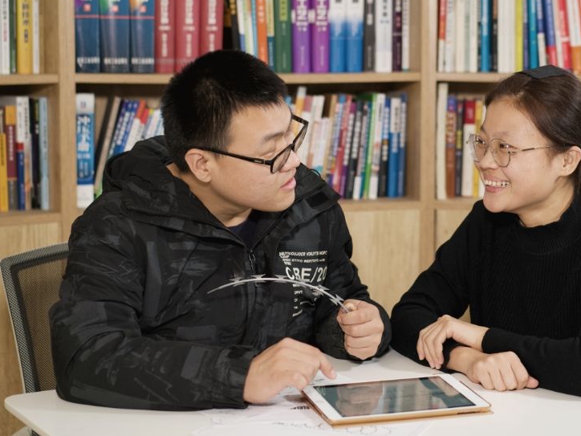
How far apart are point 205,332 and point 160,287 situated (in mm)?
128

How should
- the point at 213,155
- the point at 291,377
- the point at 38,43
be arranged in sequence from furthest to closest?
the point at 38,43
the point at 213,155
the point at 291,377

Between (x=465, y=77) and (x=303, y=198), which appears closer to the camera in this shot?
(x=303, y=198)

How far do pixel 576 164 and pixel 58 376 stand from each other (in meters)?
1.08

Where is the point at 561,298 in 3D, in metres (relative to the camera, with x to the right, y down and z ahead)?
(0.53, 0.16, 1.92)

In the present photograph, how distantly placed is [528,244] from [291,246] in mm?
484

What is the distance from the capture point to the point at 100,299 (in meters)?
1.71

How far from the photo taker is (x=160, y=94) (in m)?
3.26

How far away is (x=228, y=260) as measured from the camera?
190cm

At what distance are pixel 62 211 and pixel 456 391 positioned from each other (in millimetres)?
1616

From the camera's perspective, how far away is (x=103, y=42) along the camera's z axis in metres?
2.94

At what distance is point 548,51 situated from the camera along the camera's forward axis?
324cm

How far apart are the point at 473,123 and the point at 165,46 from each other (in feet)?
3.40

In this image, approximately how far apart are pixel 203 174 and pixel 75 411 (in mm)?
542

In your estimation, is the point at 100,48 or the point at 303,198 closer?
the point at 303,198

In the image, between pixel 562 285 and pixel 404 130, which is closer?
pixel 562 285

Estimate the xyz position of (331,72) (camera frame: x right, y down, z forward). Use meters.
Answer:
(0.13, -0.47, 3.17)

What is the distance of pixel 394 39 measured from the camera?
3198 millimetres

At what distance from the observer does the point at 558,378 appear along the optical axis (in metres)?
1.68

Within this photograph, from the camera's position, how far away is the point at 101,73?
116 inches

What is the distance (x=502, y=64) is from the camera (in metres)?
3.23

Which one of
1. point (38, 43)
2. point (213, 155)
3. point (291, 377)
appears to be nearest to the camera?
point (291, 377)

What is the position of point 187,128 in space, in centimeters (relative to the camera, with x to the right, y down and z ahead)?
(-20, -18, 193)
